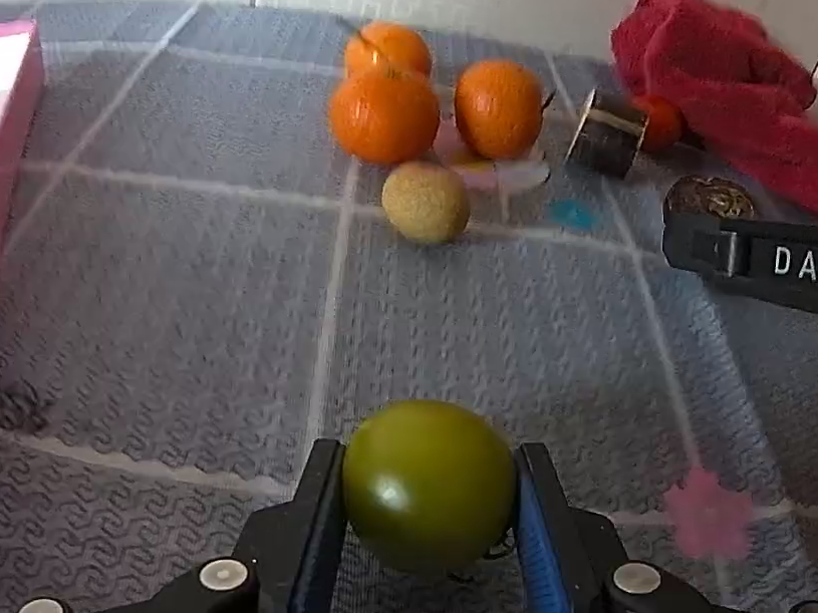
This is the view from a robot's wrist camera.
**After exchanging the positions of the small yellowish fruit at pixel (423,197) and the round green fruit at pixel (429,477), would the camera see the round green fruit at pixel (429,477) as the more distant of the two?
Options: yes | no**
yes

**If a loop walks image rows from top to bottom, which of the round green fruit at pixel (429,477) or the small yellowish fruit at pixel (423,197) does it hit last?
Options: the small yellowish fruit | the round green fruit**
the round green fruit

